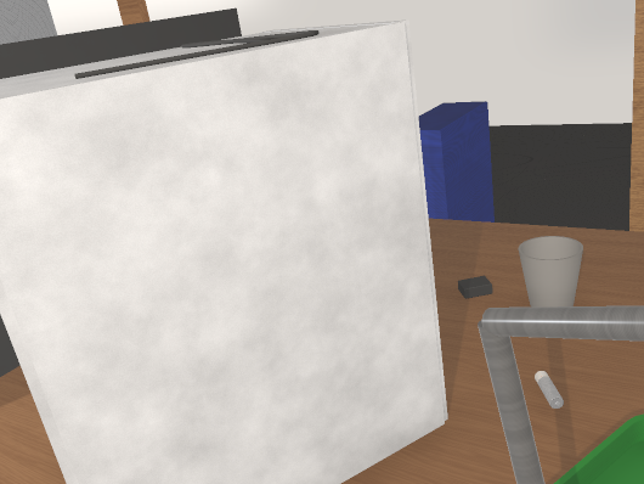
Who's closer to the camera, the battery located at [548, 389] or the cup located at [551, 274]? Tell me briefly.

The battery is closer to the camera.

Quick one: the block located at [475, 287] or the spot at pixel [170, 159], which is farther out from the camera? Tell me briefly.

I think the block located at [475, 287].

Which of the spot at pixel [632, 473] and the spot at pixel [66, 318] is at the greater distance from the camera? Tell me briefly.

The spot at pixel [632, 473], it's more distant.

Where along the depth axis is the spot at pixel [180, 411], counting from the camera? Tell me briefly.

Looks like 48.9 centimeters.

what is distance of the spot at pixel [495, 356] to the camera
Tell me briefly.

Approximately 26.2 centimeters.

